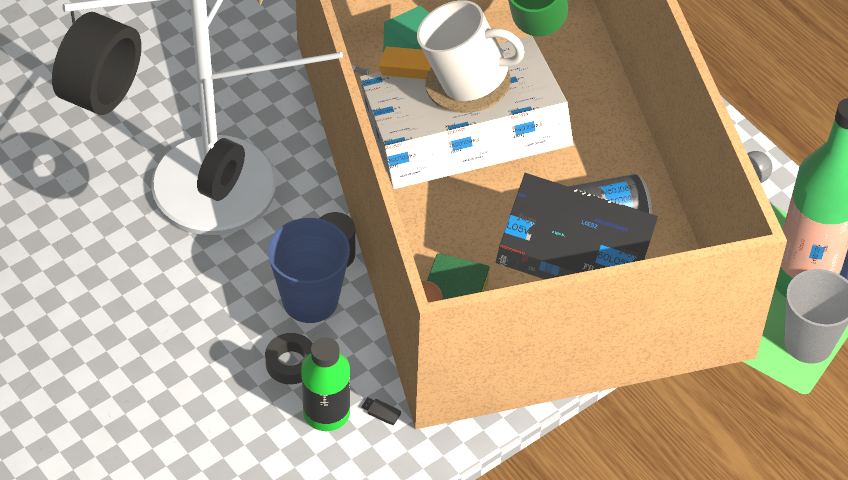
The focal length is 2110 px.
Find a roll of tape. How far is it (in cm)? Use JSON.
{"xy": [96, 63], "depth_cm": 219.6}
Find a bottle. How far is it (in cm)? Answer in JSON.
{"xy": [326, 386], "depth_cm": 225.7}
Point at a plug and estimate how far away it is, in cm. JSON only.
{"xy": [381, 410], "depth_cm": 233.5}
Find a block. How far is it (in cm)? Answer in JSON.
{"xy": [404, 63], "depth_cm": 249.3}
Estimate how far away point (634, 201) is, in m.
2.45
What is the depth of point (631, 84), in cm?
263.7
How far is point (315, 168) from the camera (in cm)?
255.3
